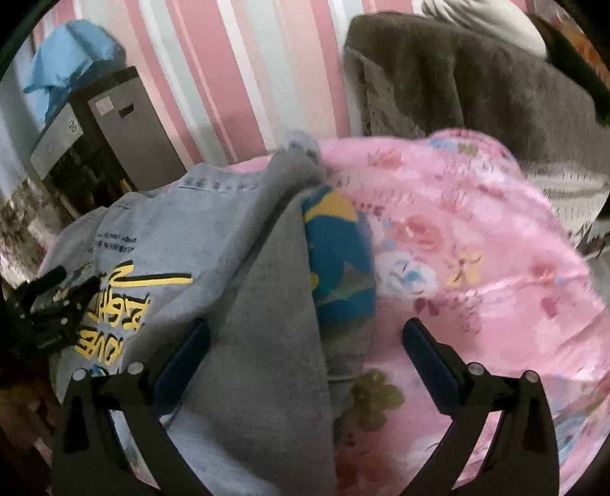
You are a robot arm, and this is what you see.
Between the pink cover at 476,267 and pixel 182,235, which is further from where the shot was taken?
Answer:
pixel 182,235
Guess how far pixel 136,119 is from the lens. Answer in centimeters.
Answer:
49
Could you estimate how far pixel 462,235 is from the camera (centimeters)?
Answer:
14
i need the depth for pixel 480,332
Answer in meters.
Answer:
0.10
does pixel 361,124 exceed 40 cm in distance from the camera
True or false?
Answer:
true
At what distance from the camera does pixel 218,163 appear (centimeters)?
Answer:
78
